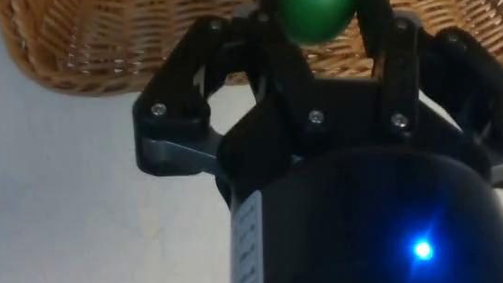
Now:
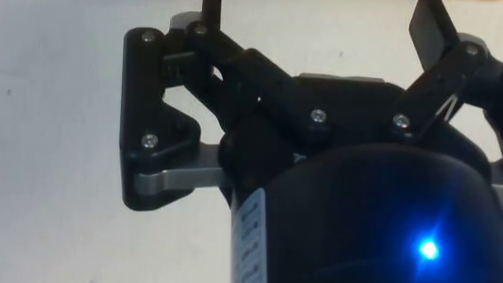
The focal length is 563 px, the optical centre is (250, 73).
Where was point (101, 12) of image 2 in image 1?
[55, 105]
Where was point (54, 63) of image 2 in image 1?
[9, 159]
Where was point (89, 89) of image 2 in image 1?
[49, 182]
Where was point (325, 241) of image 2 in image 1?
on the gripper
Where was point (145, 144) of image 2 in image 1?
moved
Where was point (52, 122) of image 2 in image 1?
[12, 218]
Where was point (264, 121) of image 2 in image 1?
moved
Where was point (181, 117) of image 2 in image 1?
on the gripper
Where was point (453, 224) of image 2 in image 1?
on the gripper
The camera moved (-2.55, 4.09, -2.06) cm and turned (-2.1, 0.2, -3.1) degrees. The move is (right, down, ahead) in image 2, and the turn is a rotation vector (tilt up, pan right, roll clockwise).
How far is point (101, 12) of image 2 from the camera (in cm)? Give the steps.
In image 1: (55, 105)
Lens distortion: small
Without the rotation = (55, 105) rotated by (2.1, -0.2, 3.1) degrees = (52, 74)
Parallax in y = 74 - 12 = 62 px
Pixels from centre = 74 - 73 = 1 px
Depth = (focal length · move down - pixels from centre · move ahead) / parallax = (563 · 4.09 - 1 · (-2.06)) / 62 = (2302.67 - (-2.06)) / 62 = 2304.73 / 62 = 37.2 cm
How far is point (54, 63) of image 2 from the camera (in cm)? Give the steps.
In image 1: (9, 159)
Lens distortion: small
Without the rotation = (9, 159) rotated by (2.1, -0.2, 3.1) degrees = (4, 125)
Parallax in y = 125 - 63 = 62 px
Pixels from centre = 125 - 73 = 52 px
Depth = (focal length · move down - pixels from centre · move ahead) / parallax = (563 · 4.09 - 52 · (-2.06)) / 62 = (2302.67 - (-107.12)) / 62 = 2409.79 / 62 = 38.9 cm
